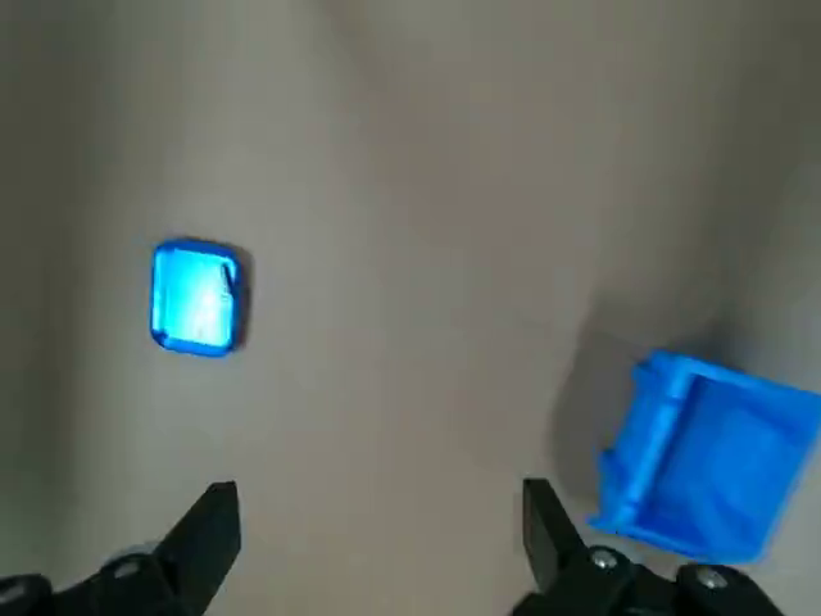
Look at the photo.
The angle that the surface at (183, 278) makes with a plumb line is 89°.
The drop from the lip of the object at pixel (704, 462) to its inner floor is 77 millimeters.
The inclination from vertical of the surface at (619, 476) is 6°.
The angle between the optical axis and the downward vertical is 12°.
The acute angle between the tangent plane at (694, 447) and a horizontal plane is 1°.
